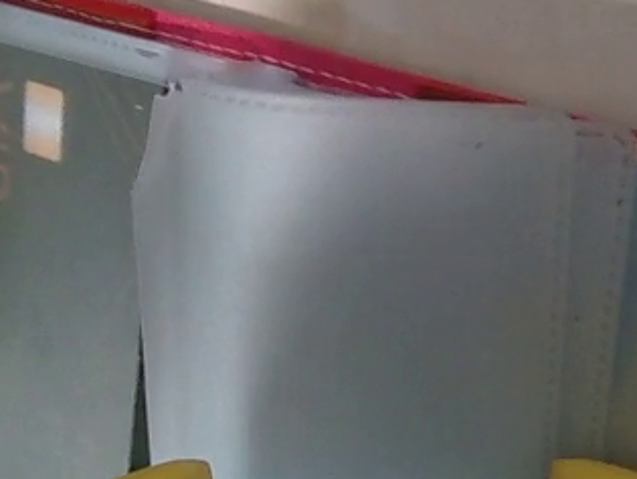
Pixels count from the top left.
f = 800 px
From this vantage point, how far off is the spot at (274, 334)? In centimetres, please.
10.0
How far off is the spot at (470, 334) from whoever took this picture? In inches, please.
3.6
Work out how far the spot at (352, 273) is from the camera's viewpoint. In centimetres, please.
9.3
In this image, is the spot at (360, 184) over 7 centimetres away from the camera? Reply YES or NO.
YES
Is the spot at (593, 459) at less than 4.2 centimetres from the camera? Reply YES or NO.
NO
